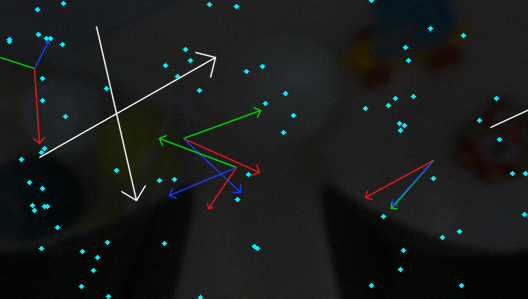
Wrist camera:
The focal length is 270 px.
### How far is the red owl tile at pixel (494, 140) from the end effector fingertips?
about 0.230 metres

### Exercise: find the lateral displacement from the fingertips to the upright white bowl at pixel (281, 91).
0.025 metres right

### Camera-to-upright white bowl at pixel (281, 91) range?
about 0.322 metres

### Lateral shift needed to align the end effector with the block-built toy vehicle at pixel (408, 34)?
0.125 metres right

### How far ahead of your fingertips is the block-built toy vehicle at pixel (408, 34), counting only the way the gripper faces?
about 0.139 metres

